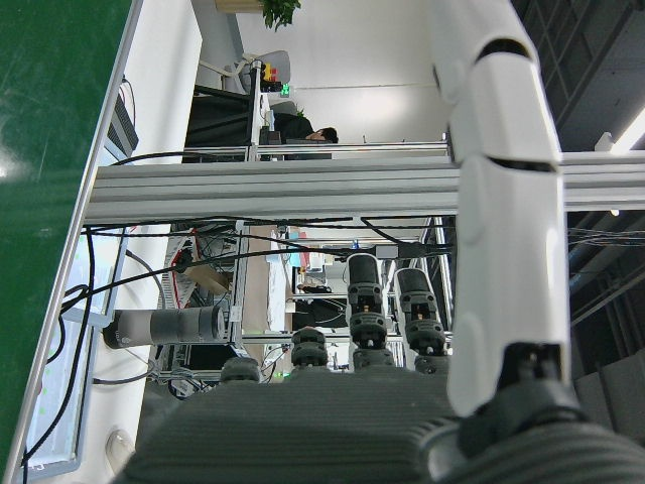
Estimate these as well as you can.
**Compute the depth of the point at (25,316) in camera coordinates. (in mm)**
283

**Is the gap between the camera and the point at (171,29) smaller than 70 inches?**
Yes

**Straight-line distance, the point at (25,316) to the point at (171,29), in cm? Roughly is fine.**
130

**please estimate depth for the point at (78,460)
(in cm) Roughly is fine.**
78

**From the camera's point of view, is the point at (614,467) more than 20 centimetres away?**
No

